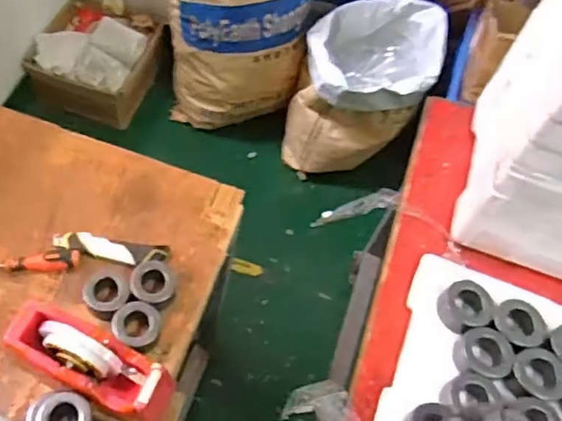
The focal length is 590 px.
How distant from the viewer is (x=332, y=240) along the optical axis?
5.151ft

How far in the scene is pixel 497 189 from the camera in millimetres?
754

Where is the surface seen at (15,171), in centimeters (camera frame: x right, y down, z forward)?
(-40.9, -6.0, 86.0)

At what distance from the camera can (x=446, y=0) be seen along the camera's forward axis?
1.603 meters

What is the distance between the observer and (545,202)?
0.745 metres

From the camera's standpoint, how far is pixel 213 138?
1.733 m

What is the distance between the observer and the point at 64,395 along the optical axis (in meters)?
0.655

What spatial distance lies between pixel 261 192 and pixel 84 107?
561 mm

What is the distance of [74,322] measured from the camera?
695mm

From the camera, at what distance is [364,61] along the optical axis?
1.574m

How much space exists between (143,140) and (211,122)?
23.3 centimetres

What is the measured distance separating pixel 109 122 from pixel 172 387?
3.476 ft

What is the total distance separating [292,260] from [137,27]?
819 millimetres

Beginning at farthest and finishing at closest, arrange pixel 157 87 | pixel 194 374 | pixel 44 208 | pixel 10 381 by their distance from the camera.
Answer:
1. pixel 157 87
2. pixel 194 374
3. pixel 44 208
4. pixel 10 381

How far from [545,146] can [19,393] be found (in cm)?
68.2

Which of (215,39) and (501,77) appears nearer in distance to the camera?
(501,77)

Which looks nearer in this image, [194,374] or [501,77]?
[501,77]

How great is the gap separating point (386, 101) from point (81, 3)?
0.930 meters

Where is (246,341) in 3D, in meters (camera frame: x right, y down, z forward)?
(-0.088, 0.321, 1.460)

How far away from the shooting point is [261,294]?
1526mm

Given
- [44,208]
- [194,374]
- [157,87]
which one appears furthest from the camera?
[157,87]

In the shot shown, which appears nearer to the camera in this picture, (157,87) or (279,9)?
(279,9)

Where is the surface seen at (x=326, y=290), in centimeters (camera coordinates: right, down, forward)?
(10.7, 19.8, 150.0)
